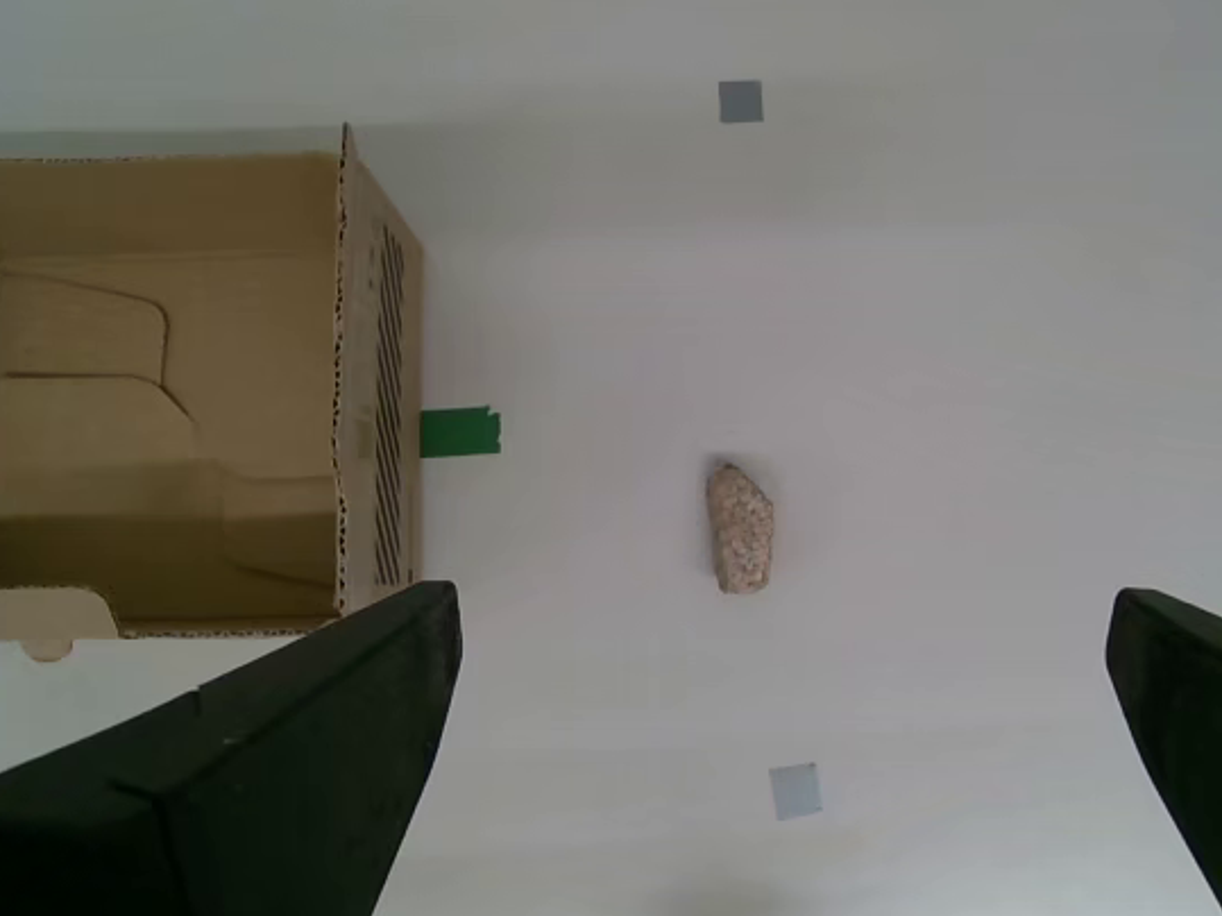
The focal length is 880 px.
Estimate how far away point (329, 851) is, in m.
0.08
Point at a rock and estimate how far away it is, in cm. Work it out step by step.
Location: (744, 515)
Edges: (741, 472), (741, 592)
Span in the image = 592 - 472 = 120 px
Real span ≈ 6.1 cm
Distance = focal length · real span / span in the image = 880 · 6.1 / 120 = 44.7 cm
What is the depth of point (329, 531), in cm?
46.1
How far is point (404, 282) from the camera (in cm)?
43.4
